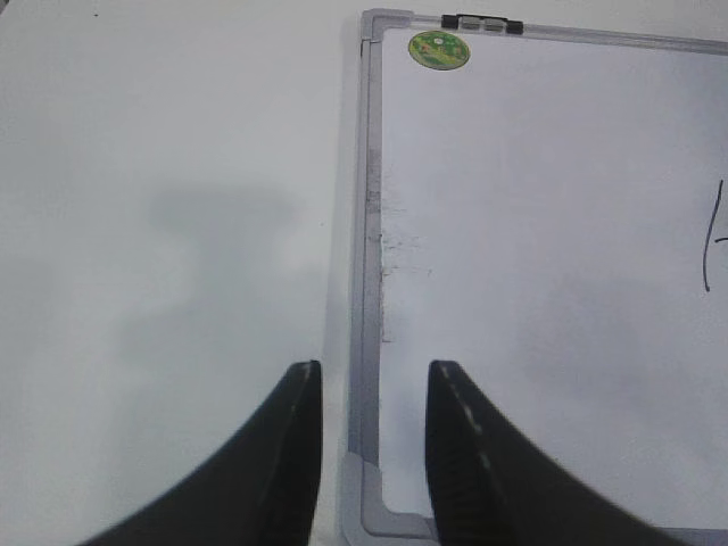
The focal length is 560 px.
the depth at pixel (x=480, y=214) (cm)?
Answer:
Depth: 39.5 cm.
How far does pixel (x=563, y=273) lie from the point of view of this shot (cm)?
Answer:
It's about 37.2 cm away.
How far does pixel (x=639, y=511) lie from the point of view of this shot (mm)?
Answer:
About 293 mm.
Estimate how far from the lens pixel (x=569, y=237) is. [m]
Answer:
It's about 0.390 m away.
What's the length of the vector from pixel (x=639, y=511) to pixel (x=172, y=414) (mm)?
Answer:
It comes to 252 mm.
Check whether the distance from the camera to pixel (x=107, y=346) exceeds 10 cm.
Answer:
Yes.
